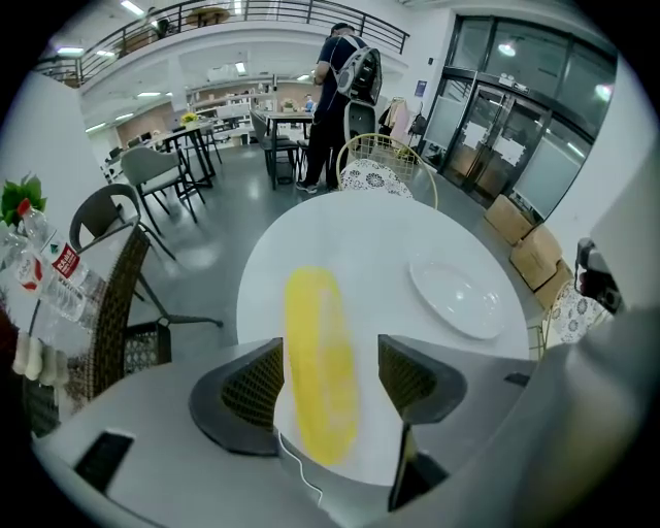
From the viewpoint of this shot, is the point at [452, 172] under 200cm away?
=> no
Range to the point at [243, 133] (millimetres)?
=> Close to 2732mm.
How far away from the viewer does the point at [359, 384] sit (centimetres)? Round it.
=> It's about 13cm away.
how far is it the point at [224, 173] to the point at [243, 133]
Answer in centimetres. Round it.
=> It comes to 202cm.
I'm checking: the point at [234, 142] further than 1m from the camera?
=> yes
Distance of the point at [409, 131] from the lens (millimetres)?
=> Approximately 2951mm.
